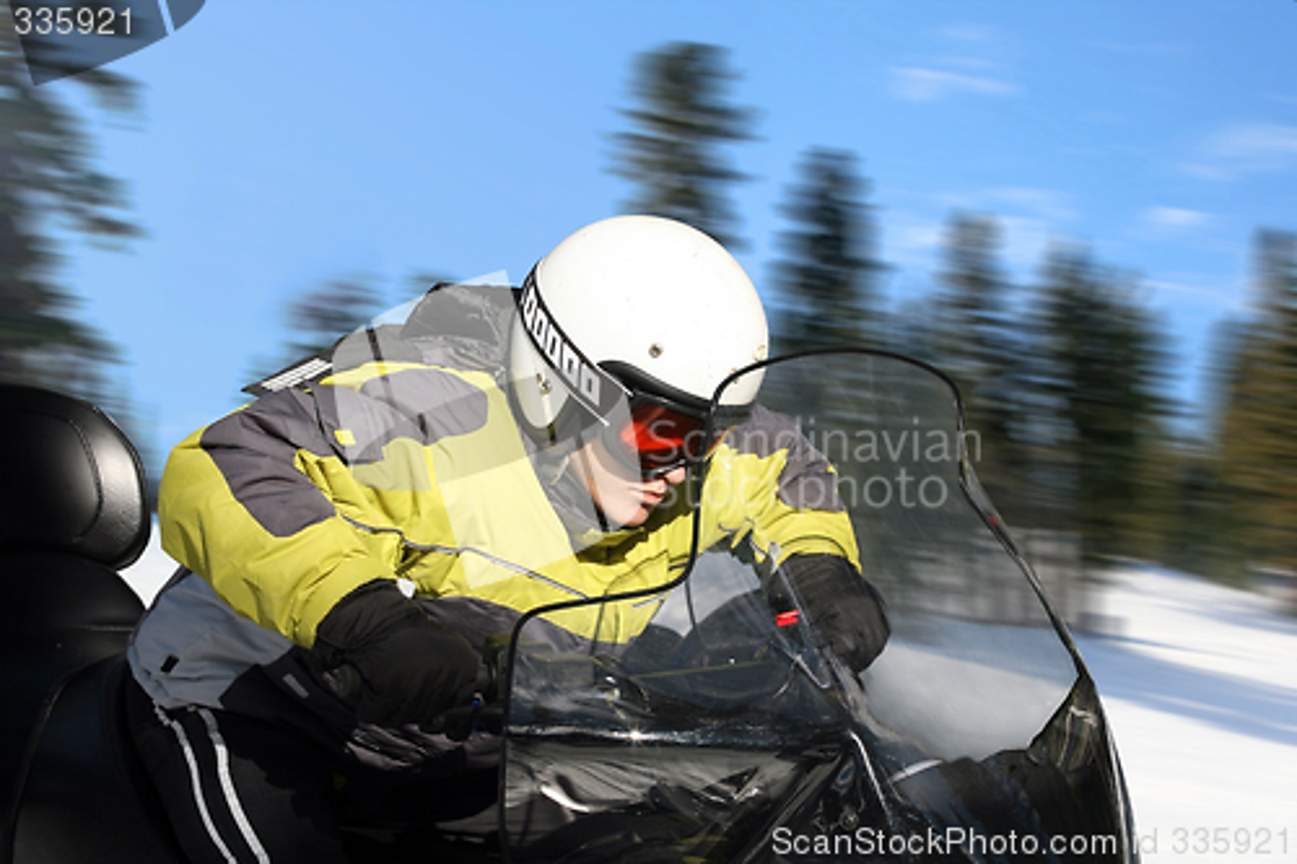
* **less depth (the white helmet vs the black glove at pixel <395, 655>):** black glove
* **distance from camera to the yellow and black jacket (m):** 1.77
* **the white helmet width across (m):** 0.28
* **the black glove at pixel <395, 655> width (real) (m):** 0.15
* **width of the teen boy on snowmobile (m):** 0.40
